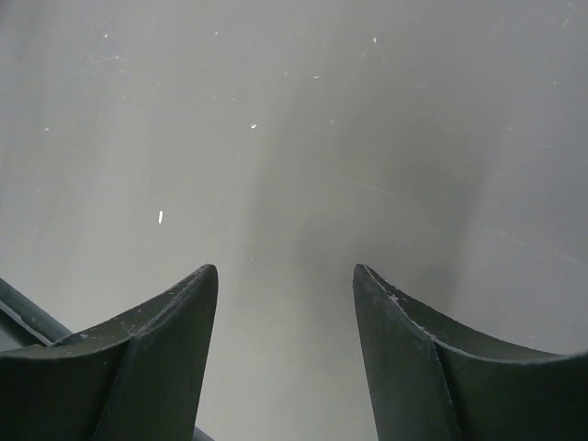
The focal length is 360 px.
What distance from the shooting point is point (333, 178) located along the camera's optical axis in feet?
0.631

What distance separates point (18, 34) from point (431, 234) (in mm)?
371

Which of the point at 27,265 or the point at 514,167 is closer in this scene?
the point at 514,167

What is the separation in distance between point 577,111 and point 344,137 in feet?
0.330

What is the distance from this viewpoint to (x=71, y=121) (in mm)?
281

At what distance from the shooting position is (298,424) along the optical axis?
203 mm

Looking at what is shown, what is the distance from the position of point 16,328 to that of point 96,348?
1.101 feet

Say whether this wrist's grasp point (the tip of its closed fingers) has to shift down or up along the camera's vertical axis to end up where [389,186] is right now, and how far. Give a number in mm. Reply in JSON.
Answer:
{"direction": "up", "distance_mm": 39}

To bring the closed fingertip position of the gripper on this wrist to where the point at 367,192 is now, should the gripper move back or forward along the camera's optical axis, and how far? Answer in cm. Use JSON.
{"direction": "forward", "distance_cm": 3.6}

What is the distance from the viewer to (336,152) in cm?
19.1

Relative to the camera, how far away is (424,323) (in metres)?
0.088

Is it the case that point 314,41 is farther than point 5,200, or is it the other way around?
point 5,200

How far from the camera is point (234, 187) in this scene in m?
0.218

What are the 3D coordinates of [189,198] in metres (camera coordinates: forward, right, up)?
(0.233, -0.067, 0.016)

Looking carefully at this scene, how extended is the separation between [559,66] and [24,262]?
395mm

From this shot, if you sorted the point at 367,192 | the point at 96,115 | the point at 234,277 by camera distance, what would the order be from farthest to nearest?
the point at 96,115 > the point at 234,277 > the point at 367,192

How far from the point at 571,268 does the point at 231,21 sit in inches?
8.68

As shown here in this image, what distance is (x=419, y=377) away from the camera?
7.6 centimetres

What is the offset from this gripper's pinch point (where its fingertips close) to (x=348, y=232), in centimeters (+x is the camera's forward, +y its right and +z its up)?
(4.0, 3.2, 1.5)

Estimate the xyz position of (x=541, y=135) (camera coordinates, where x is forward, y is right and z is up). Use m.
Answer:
(0.153, 0.107, 0.038)

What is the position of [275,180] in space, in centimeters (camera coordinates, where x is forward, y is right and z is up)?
(20.7, -1.1, 2.5)

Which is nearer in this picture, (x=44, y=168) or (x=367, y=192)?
(x=367, y=192)

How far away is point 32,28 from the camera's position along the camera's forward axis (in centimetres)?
29.8

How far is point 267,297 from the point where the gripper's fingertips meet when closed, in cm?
6.6

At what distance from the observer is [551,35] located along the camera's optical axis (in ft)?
0.496

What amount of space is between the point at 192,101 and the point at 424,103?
142 mm

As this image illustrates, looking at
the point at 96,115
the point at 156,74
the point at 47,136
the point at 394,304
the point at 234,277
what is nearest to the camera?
the point at 394,304
